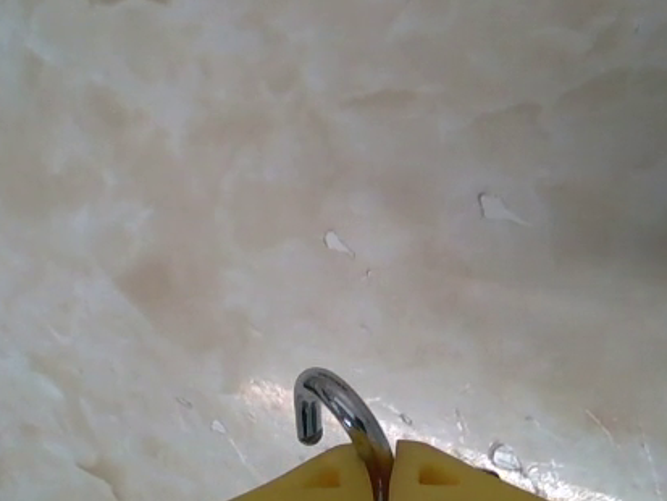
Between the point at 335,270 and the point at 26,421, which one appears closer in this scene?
the point at 335,270

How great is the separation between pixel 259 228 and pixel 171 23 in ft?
0.260

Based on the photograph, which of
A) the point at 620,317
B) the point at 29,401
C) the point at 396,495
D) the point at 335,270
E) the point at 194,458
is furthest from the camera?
the point at 29,401

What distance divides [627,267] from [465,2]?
8.6 cm

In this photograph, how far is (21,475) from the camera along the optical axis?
27.4cm

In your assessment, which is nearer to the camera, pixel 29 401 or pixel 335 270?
pixel 335 270

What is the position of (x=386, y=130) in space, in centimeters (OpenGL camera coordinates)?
(1.6, 3.6, -19.1)

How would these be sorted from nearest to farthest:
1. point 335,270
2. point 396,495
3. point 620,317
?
point 396,495, point 620,317, point 335,270

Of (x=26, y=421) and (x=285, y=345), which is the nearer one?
(x=285, y=345)

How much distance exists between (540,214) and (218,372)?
0.401ft

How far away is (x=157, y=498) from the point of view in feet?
0.793

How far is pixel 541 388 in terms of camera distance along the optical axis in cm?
17.6

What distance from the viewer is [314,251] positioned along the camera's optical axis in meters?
0.205

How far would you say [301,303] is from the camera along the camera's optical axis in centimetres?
20.9

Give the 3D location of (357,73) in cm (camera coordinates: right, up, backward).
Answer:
(0.8, 5.4, -19.4)

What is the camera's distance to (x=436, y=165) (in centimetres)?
18.5

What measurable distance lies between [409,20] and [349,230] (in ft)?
0.215

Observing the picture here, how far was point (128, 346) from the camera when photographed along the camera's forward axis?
0.243m

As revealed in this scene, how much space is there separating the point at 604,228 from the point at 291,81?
0.348ft

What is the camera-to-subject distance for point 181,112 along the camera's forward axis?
0.225 metres

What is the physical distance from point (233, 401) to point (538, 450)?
0.103m

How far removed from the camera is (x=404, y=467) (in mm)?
82

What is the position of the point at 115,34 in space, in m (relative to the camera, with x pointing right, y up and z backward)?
(-0.080, 0.079, -0.235)
